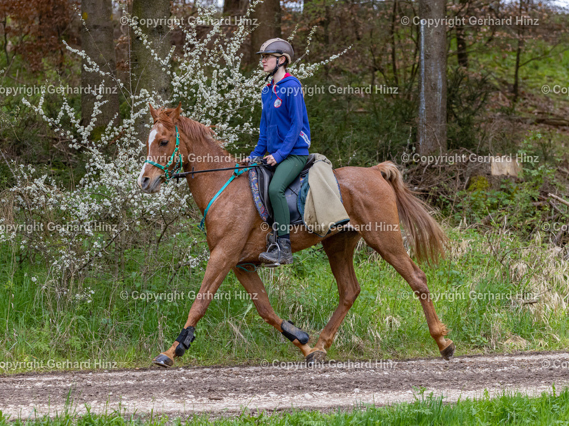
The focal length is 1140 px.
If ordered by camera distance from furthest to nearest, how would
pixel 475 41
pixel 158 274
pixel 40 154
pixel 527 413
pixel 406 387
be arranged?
pixel 475 41, pixel 40 154, pixel 158 274, pixel 406 387, pixel 527 413

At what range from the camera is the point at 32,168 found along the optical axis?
1611 centimetres

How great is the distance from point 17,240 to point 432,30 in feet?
33.9

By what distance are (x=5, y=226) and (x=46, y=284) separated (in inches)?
40.0

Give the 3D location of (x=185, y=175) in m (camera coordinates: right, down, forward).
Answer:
(-1.04, -0.39, 11.93)

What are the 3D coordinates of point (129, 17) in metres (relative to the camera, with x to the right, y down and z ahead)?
(-2.17, -2.74, 15.97)

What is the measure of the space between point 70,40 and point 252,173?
2122 centimetres

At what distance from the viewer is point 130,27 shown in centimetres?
1910

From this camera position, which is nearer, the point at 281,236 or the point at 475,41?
the point at 281,236

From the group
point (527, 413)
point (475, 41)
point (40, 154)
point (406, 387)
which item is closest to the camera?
point (527, 413)

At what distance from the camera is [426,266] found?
1749cm

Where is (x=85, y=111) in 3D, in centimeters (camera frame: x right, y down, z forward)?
(-402, -206, 2306)

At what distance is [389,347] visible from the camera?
14.1 metres

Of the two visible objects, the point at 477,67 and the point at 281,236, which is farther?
the point at 477,67

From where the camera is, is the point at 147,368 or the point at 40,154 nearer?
the point at 147,368

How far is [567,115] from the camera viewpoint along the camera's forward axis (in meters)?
35.1

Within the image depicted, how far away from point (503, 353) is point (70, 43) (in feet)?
69.6

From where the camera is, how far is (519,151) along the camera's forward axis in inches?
790

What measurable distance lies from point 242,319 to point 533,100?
25.0 m

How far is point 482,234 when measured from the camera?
63.0 feet

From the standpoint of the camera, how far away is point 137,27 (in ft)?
54.7

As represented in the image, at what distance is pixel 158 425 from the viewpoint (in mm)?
8669

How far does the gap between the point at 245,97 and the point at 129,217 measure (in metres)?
2.77
